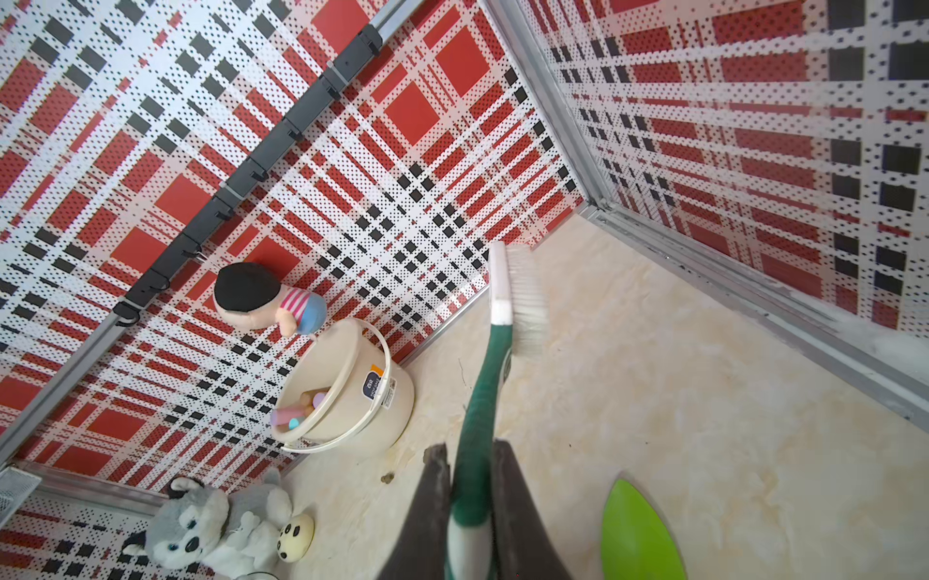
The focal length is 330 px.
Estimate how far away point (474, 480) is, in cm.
8.2
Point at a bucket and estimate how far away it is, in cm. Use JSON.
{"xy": [359, 419], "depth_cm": 53.9}
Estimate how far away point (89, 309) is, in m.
0.553
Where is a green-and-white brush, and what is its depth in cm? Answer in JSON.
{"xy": [517, 300], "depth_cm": 16.2}
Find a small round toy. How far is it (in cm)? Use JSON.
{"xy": [295, 538], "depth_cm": 59.1}
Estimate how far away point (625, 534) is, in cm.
31.9
